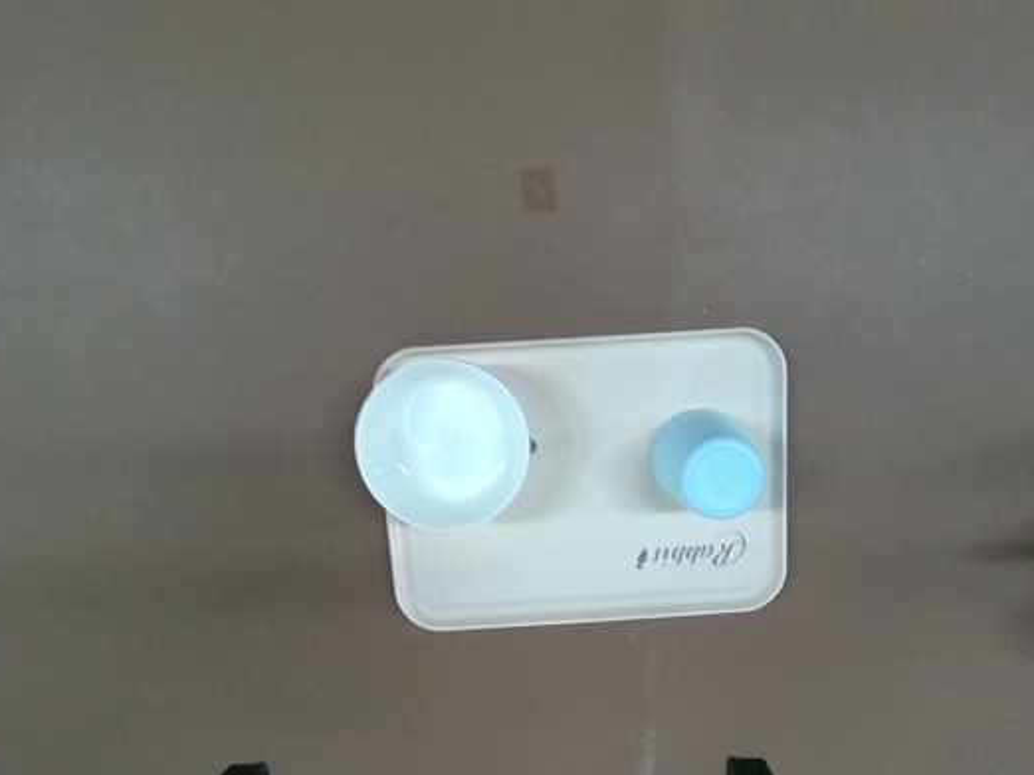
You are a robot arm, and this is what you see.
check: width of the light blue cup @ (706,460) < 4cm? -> no
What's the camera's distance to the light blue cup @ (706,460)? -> That's 50.2cm.
